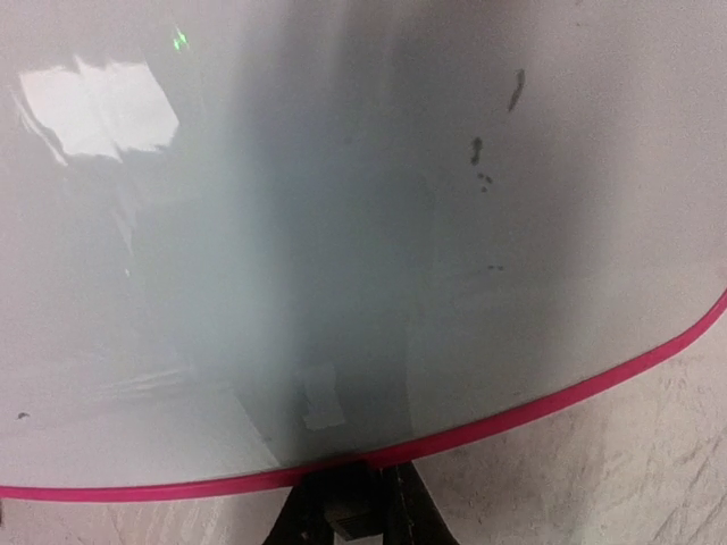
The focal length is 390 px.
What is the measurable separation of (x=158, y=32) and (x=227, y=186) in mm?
42

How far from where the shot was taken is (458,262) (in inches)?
3.50

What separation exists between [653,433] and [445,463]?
0.072m

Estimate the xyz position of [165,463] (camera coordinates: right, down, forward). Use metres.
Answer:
(-0.051, 0.051, 0.089)

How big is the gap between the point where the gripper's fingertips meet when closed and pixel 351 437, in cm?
1.1

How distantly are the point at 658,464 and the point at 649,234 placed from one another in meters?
0.075

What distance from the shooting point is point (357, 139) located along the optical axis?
8.2cm

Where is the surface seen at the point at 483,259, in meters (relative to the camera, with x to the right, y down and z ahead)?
(0.030, -0.003, 0.090)

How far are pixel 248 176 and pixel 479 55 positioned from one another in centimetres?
6.2

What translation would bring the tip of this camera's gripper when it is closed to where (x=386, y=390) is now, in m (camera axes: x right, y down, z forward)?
(0.005, -0.023, -0.003)

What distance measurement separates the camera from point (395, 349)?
0.090 metres

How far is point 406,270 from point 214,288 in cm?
4.3

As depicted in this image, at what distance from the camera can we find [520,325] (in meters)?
0.093

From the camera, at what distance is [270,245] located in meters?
0.084

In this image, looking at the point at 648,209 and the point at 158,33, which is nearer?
the point at 158,33

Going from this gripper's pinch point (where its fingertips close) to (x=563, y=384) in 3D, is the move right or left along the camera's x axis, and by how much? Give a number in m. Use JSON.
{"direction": "right", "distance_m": 0.057}

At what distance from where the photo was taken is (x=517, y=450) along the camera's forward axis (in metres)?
0.097

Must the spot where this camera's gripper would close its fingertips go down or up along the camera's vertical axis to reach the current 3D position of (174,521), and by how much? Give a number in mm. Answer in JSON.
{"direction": "down", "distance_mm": 23}

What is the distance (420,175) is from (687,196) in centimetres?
9.3

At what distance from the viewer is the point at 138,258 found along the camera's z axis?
0.265 ft

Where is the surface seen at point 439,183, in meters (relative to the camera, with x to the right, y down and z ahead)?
(0.019, -0.020, 0.086)

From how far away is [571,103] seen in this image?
0.281 feet

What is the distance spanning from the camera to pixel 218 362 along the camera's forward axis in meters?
0.086

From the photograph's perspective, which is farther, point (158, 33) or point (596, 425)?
point (596, 425)
